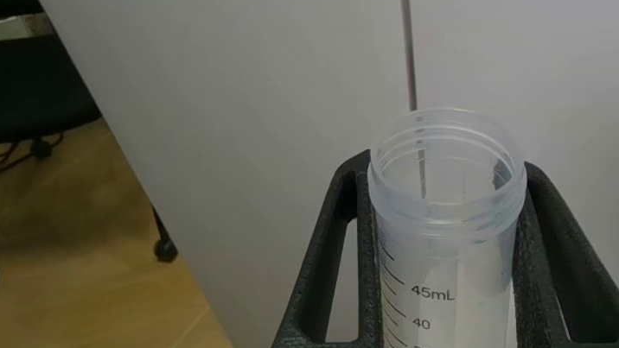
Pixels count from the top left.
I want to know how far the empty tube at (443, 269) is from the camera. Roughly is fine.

That's 11 centimeters.

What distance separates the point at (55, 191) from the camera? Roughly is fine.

Its depth is about 204 centimeters.

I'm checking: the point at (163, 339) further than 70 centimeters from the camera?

Yes

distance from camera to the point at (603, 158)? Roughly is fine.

Looks like 31 centimeters.

